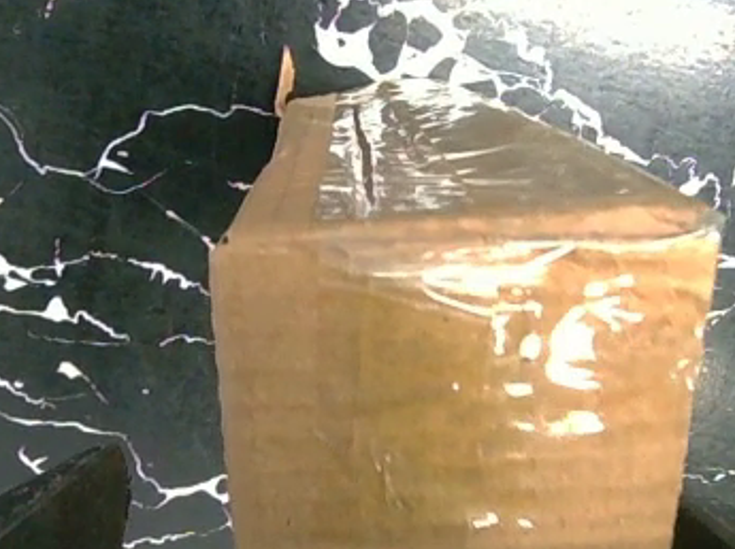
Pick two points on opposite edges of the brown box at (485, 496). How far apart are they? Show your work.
True span ~ 5.0 cm
Endpoints: (229, 457), (671, 525)
Apparent span = sqrt((671 - 229)**2 + (525 - 457)**2) = 447 px
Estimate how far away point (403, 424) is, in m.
0.09
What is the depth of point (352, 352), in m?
0.08
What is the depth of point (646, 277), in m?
0.08
